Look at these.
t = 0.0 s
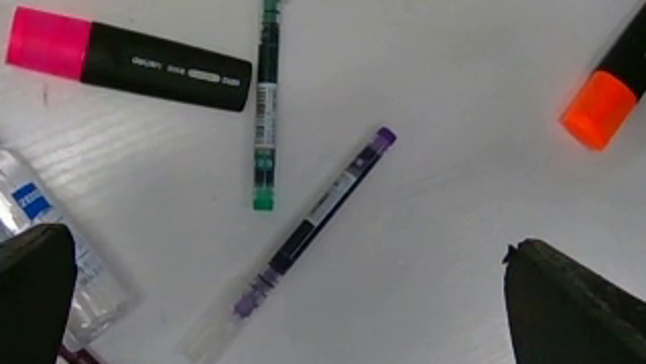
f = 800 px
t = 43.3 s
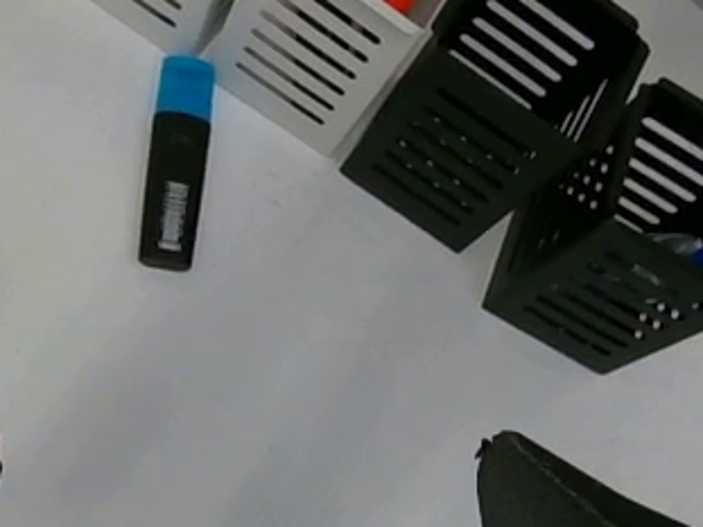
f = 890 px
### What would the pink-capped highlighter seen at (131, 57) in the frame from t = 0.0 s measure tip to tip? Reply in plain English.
0.104 m.

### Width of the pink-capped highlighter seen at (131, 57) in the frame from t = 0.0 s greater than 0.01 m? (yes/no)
yes

